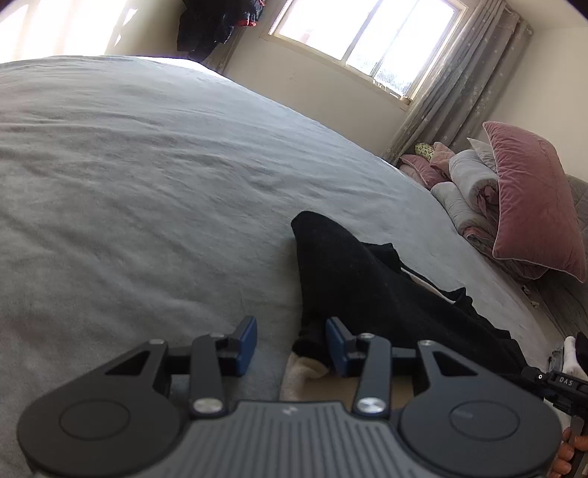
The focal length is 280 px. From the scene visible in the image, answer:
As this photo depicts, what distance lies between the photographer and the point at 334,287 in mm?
192

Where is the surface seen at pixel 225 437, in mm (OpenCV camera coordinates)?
(-15, 43, 49)

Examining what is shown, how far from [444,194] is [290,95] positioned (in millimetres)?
1630

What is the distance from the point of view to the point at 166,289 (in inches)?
5.66

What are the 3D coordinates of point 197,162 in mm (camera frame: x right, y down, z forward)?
(-108, -87, 296)

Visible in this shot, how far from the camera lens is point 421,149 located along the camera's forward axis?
1.983m

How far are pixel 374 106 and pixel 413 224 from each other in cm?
199.6

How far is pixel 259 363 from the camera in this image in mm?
136

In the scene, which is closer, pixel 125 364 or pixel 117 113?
pixel 125 364

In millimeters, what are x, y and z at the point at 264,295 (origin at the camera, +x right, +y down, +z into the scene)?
(-19, 37, 182)

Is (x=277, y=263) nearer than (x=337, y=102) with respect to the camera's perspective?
Yes

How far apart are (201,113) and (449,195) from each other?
1070 mm

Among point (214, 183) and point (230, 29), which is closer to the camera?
point (214, 183)

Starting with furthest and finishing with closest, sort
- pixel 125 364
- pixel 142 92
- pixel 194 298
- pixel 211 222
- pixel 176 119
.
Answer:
pixel 142 92 > pixel 176 119 > pixel 211 222 > pixel 194 298 > pixel 125 364

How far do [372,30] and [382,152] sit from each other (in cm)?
120.0

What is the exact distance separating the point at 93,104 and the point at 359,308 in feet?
1.465

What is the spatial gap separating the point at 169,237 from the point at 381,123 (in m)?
2.430

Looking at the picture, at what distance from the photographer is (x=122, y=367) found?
7.3 centimetres

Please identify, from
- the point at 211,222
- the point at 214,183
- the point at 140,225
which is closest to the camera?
the point at 140,225

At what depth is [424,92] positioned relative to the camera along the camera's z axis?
1.920m

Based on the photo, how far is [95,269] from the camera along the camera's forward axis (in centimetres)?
12.5

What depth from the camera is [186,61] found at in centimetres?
119.5

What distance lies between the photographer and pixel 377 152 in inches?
90.47
